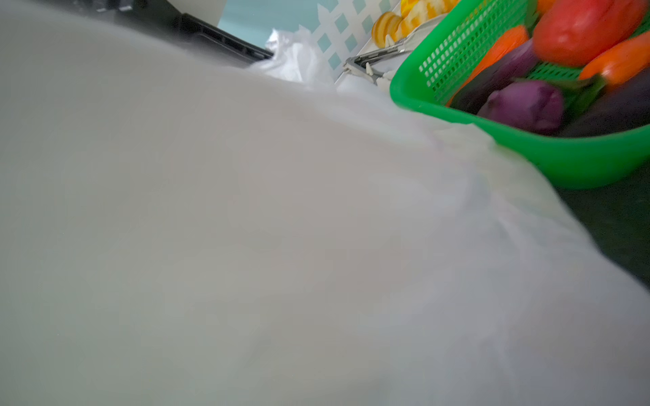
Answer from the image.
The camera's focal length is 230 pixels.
### Estimate the camera's range to point [422, 94]. Answer in centimetres.
32.7 centimeters

### How far back from the lens is point [565, 159]? Answer in centimetres.
14.6 centimeters

### Next: point [485, 95] or point [501, 116], which is closer to the camera?
Point [501, 116]

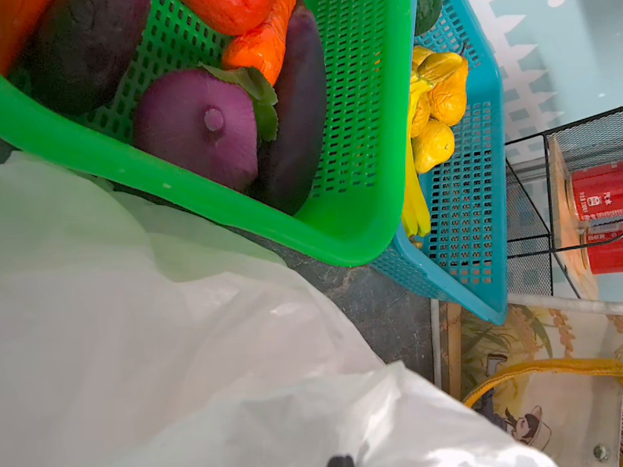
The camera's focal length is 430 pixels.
### Estimate the camera's range to point [304, 99]. Answer in centimetres.
32.0 centimeters

### How far back from the lens is point [170, 0]? Answer in centimetres.
30.4 centimeters

### Next: point [205, 210] or point [339, 284], which is closer to the camera?
Point [205, 210]

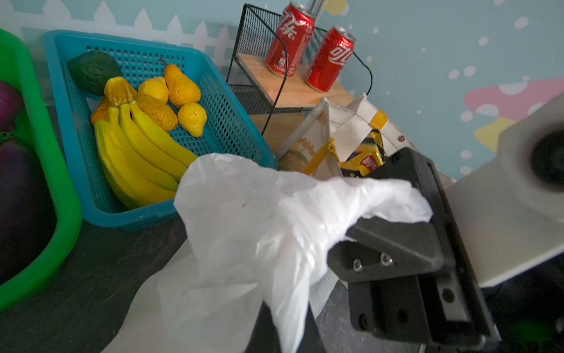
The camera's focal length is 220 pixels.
### Estimate the camera's range to point [304, 36]. Answer in centimetres.
38.3 centimeters

### How far back from the lens is point [483, 268]? Answer in centimetres.
10.7 centimeters

### Next: point [292, 275] or point [98, 117], which is closer to the camera?
Point [292, 275]

